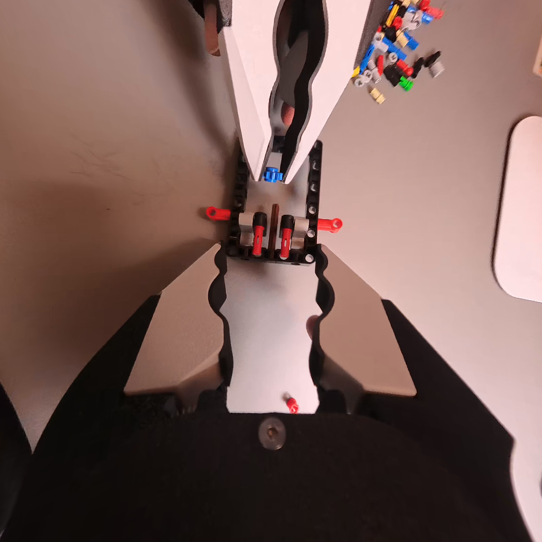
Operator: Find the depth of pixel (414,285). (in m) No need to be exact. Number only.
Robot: 0.20
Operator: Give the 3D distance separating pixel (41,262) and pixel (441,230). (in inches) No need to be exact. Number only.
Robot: 12
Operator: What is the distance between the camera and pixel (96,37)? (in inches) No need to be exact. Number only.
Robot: 6
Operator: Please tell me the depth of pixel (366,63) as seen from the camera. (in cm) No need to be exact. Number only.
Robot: 18
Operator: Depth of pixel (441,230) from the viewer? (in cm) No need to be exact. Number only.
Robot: 20
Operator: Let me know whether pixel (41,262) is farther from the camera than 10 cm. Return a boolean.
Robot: true
